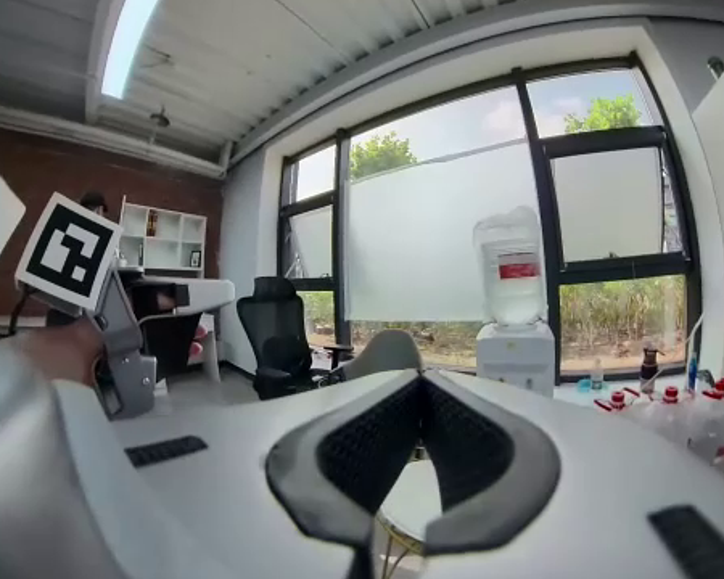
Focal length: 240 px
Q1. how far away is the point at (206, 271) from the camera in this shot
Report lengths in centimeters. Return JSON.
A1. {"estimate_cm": 310.1}

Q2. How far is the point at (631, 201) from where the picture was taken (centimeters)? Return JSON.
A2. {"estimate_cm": 82.4}

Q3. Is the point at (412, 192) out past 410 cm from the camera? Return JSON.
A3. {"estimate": false}

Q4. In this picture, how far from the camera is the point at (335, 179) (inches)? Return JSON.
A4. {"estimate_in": 85.0}

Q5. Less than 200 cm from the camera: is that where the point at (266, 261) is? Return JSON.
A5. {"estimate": false}

